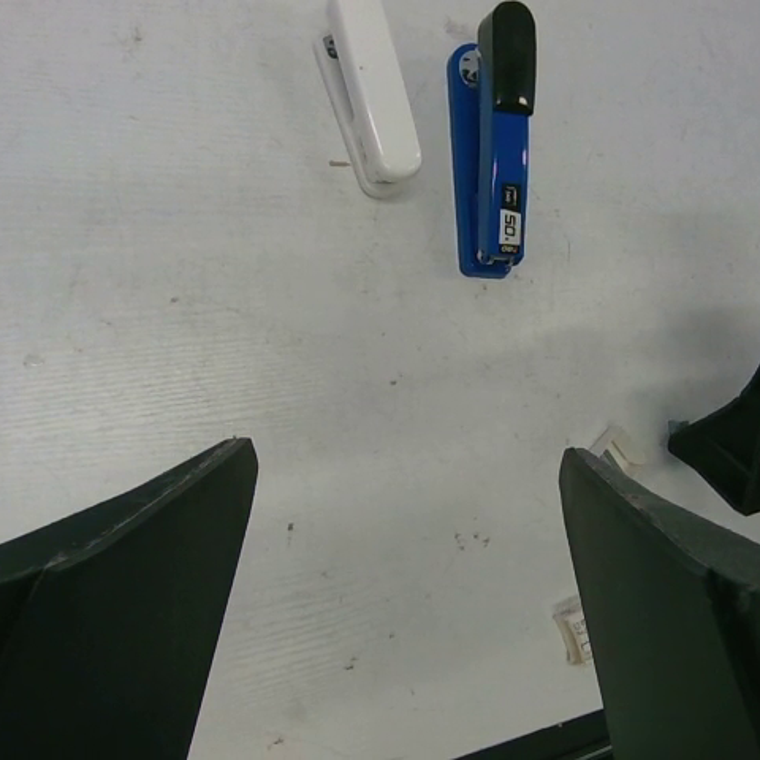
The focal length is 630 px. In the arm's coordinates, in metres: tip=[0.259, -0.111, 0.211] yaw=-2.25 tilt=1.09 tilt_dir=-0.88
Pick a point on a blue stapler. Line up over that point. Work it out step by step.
Blue stapler: pixel (490, 75)
Spot straight below the gripper: (289, 477)
Offset right in the picture ~ 0.090 m
Offset up in the picture ~ 0.221 m
Picture right, in the arm's axes = (cos(yaw), sin(yaw)) = (cos(-2.25), sin(-2.25)) = (-0.628, -0.778)
Picture up, in the arm's axes = (-sin(yaw), cos(yaw)) = (0.778, -0.628)
Move = offset right * picture right + offset up * picture up = 0.090 * (-0.628, -0.778) + 0.221 * (0.778, -0.628) = (0.115, -0.209) m
New position = tip + move = (0.259, -0.111) + (0.115, -0.209) = (0.374, -0.320) m
Distance to move = sqrt(0.115**2 + (-0.209)**2) = 0.239 m
Already lined up (within 0.02 m)? 0.239 >= 0.02, so no
